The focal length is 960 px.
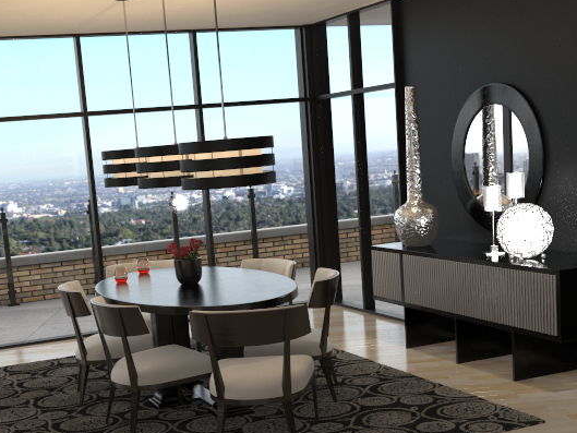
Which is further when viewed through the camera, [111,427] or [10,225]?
[10,225]

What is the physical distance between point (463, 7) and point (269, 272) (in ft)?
8.02

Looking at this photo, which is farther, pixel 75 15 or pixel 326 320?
pixel 75 15

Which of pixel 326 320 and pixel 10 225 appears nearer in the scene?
pixel 326 320

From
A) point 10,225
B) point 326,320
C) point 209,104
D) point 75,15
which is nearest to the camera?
point 326,320

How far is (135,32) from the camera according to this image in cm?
893

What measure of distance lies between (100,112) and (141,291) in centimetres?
315

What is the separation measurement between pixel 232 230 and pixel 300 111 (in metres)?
1.36

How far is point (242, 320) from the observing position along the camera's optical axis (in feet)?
16.1

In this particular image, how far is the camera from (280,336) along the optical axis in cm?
496

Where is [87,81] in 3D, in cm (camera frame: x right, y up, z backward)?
(-182, 122, -881)

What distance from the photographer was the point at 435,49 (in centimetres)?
782

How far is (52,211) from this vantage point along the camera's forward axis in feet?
28.6

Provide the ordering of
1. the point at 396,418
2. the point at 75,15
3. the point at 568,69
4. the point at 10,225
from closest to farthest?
the point at 396,418 → the point at 568,69 → the point at 75,15 → the point at 10,225

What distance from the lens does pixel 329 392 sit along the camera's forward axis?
6.20m

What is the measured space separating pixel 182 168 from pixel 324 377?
203 centimetres

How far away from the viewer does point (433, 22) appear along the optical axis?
7817 mm

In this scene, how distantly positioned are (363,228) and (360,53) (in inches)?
61.6

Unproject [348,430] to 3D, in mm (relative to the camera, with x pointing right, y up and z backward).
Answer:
(339, -1199, -5349)

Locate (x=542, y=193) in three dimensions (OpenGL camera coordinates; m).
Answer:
(1.74, 0.15, -6.79)

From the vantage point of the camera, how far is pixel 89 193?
8.85 meters

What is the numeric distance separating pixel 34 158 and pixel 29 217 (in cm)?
53

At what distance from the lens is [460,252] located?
6954mm
